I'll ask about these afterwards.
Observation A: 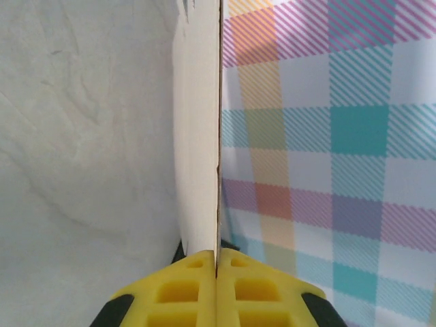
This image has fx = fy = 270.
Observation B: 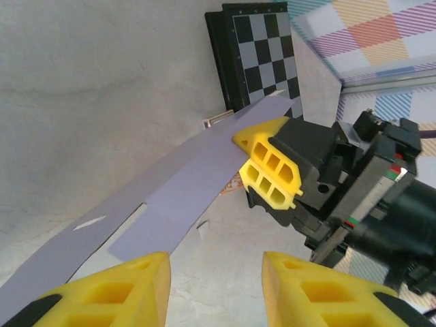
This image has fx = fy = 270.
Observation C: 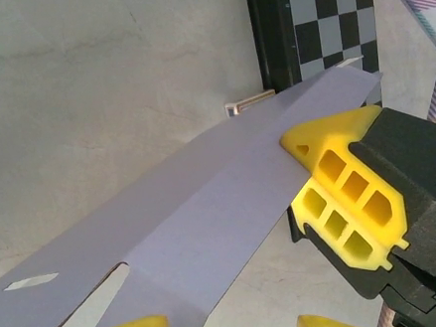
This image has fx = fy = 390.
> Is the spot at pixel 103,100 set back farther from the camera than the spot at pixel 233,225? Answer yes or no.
yes
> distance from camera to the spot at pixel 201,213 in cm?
12.7 cm
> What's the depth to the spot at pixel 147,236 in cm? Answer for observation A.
49.4 cm
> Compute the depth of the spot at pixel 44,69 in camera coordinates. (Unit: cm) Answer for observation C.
29.4 cm
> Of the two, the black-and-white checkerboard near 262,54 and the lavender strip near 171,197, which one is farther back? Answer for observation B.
the black-and-white checkerboard
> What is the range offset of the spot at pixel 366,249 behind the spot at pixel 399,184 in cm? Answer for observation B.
2.8 cm
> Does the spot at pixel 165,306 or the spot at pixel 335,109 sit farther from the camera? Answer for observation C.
the spot at pixel 335,109
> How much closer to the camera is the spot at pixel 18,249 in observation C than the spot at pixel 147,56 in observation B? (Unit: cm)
7.1 cm
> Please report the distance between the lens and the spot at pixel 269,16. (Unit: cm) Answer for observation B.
47.0 cm
